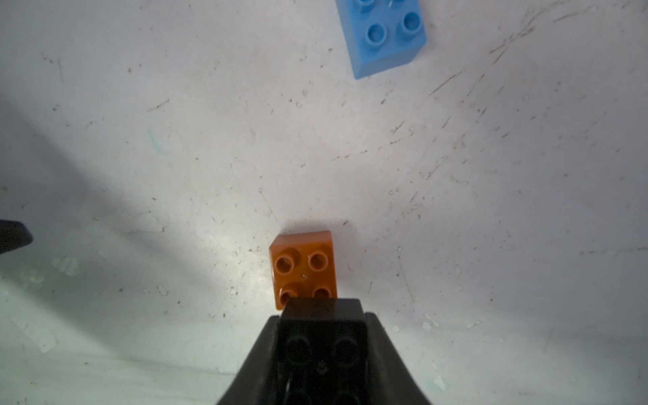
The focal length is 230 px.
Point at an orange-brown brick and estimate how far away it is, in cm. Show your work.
Location: (302, 260)
Edge pixels: (272, 273), (334, 266)
Apparent span = √((334 - 272)² + (273 - 266)²) = 62 px
Actual span ≈ 3.0 cm
Distance from the camera = focal length × actual span / apparent span = 230 × 3.0 / 62 = 11.1 cm
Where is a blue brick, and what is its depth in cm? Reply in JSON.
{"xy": [383, 27], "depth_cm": 10.2}
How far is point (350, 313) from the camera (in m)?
0.084
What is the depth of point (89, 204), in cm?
13.1
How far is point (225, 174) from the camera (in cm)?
13.0
